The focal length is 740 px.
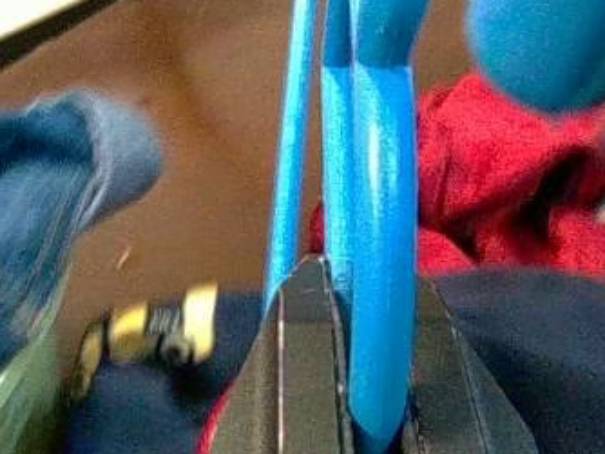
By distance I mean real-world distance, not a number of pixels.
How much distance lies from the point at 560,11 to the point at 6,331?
0.204 metres

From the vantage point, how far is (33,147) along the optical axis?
232mm

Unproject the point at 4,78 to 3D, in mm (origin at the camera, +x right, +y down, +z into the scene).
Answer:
(-349, -174, 840)

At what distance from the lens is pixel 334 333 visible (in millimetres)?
83

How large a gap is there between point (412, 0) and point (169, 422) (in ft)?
0.680

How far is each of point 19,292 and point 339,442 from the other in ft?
0.586

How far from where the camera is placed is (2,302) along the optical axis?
22.2cm

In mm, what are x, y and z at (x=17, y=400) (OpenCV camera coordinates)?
(-93, 56, 239)

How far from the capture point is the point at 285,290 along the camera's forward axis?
90 mm

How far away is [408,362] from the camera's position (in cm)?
7.1

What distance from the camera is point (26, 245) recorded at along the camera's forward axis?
0.731 feet

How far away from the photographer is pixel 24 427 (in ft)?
0.821

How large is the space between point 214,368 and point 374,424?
0.200 metres

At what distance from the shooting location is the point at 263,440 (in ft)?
0.237

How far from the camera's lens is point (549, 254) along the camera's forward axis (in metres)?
0.252

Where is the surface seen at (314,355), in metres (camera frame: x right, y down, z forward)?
(0.001, 0.014, 0.080)
